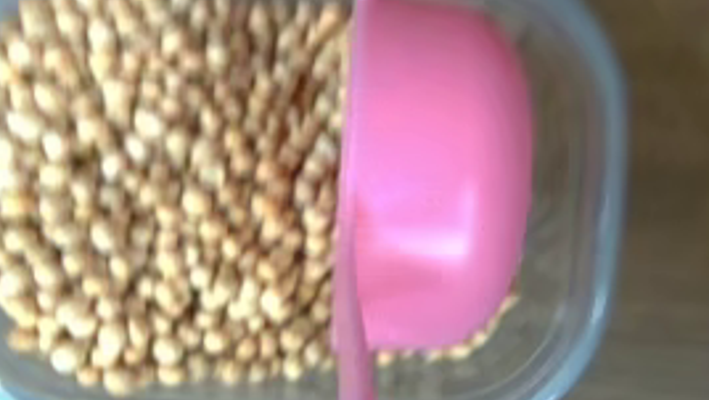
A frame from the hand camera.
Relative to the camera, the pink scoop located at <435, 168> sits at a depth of 13.7 centimetres.
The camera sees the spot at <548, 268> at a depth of 21.4 centimetres.
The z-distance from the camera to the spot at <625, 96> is 26.4 centimetres.
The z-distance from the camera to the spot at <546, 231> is 21.7 centimetres.
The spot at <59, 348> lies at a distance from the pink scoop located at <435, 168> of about 10.9 centimetres.
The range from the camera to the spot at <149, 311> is 20.7 centimetres.
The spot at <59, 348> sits 20.0 centimetres from the camera.
